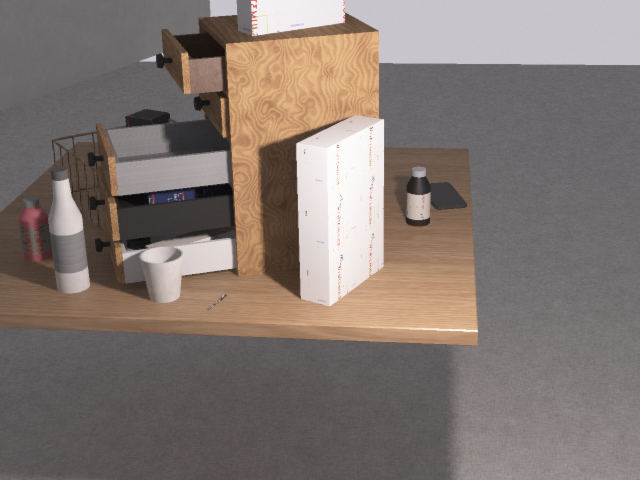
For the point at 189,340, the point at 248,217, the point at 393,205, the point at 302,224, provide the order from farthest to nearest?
the point at 189,340 > the point at 393,205 > the point at 248,217 > the point at 302,224

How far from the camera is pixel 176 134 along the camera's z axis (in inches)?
80.82

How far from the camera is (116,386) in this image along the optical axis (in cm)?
286.4

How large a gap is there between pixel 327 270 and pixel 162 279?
29.4cm

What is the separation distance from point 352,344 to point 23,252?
125.5cm

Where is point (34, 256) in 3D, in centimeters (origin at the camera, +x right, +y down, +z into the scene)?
(-56.3, 3.3, 203.5)

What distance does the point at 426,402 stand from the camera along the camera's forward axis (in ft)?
9.042

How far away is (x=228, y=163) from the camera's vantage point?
1.881m

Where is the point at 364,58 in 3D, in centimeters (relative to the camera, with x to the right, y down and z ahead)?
(8.0, -32.8, 186.3)

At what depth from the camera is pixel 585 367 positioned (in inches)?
114.55

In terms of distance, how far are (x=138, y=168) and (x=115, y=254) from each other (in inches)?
6.71

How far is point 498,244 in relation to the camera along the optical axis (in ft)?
12.236

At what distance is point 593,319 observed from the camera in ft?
10.424

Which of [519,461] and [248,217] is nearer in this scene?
[248,217]

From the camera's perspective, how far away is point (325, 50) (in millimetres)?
1836

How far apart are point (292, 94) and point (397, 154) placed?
2.642ft

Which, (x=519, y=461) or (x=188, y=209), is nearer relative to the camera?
(x=188, y=209)

